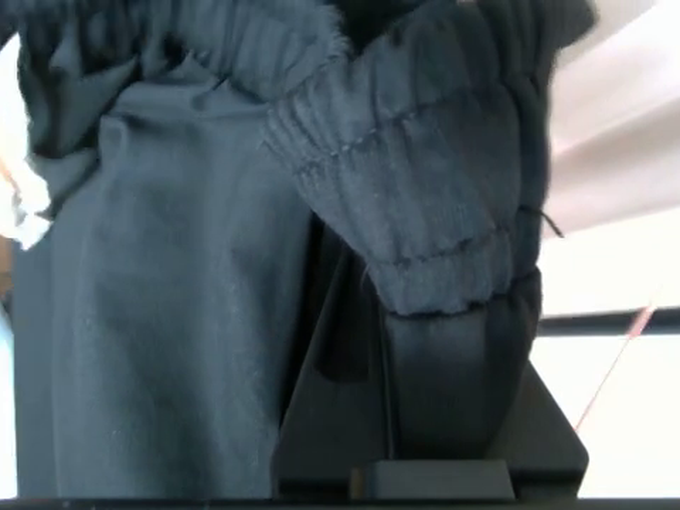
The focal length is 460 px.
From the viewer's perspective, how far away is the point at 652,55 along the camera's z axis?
1.472ft

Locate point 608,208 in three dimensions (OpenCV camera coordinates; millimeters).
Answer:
(339, -59, 555)

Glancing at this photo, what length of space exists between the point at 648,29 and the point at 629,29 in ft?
0.05

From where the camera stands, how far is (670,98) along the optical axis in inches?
18.46

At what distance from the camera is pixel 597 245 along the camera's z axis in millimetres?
579

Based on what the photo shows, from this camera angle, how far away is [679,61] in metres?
0.44

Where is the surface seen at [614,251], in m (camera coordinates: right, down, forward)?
(0.353, -0.005, 0.564)

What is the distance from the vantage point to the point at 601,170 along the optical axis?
22.41 inches

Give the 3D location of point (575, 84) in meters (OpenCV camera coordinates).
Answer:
(0.278, -0.202, 0.519)

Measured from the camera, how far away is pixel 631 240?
53.6 cm

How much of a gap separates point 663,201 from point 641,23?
0.631 feet

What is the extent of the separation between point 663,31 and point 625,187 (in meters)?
0.18

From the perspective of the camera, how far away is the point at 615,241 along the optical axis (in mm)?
554

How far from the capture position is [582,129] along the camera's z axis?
580 mm

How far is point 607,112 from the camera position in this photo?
536 millimetres

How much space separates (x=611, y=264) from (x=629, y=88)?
8.72 inches
